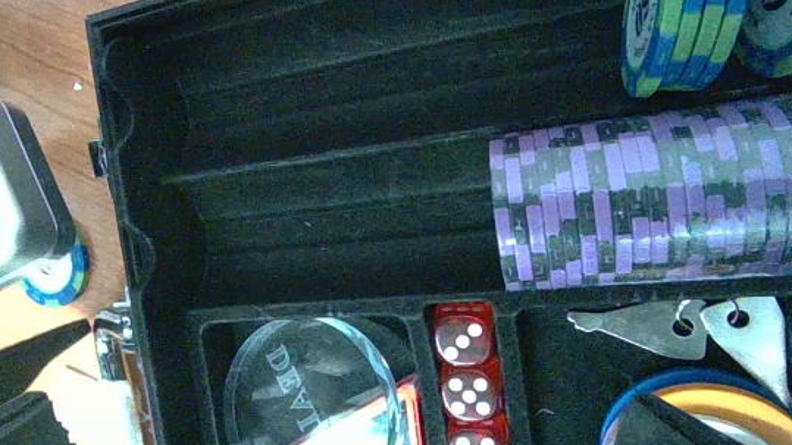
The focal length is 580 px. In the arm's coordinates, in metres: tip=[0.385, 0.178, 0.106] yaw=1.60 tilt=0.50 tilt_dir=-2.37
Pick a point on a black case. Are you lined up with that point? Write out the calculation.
Black case: pixel (303, 109)
Spot straight below the gripper: (424, 321)
Offset right in the image ≈ -0.043 m
Offset up in the image ≈ 0.060 m
Image right, in the arm's axes = (cos(yaw), sin(yaw)) = (cos(1.60), sin(1.60)) = (-0.029, 1.000)
Image up, in the arm's axes = (-sin(yaw), cos(yaw)) = (-1.000, -0.029)
Move = offset right × image right + offset up × image up = -0.043 × (-0.029, 1.000) + 0.060 × (-1.000, -0.029) = (-0.059, -0.045) m
New position = tip + move = (0.385, 0.178) + (-0.059, -0.045) = (0.326, 0.133) m
Distance to move = √((-0.059)² + (-0.045)²) = 0.074 m
Lined up (within 0.02 m)? 0.074 ≥ 0.02, so no
